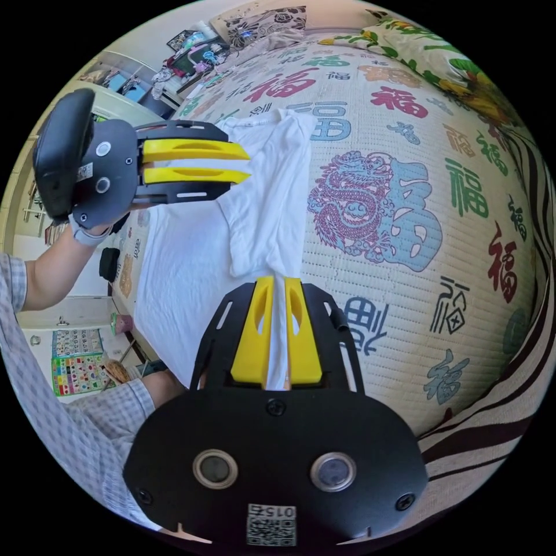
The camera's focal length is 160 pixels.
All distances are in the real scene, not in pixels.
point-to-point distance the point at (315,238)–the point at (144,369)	1545 millimeters
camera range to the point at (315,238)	221 millimeters
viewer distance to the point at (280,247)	241 millimeters
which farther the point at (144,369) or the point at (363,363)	The point at (144,369)
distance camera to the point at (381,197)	185 millimeters
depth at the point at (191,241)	324 millimeters
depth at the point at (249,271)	263 millimeters
